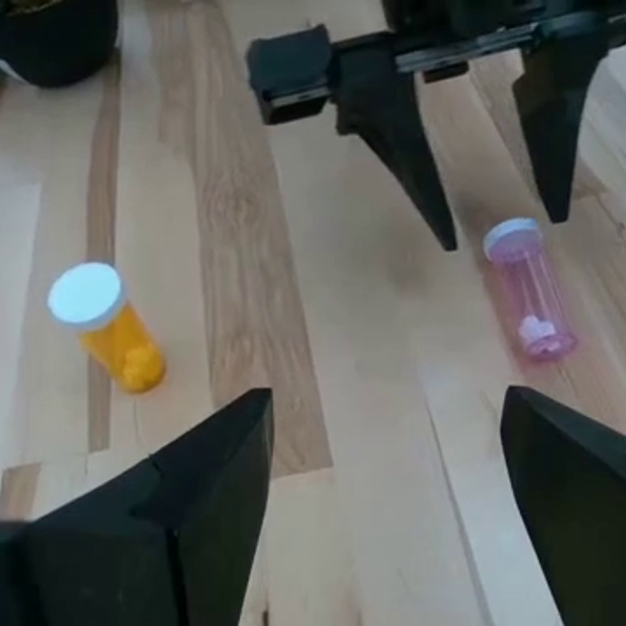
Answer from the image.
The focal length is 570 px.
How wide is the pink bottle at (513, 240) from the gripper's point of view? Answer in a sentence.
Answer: The real-world width of the pink bottle at (513, 240) is close to 24mm.
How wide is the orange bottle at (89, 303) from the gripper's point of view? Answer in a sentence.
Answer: The real-world width of the orange bottle at (89, 303) is close to 22mm.
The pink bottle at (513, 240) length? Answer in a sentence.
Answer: Along its longest axis, the pink bottle at (513, 240) measures 65mm.
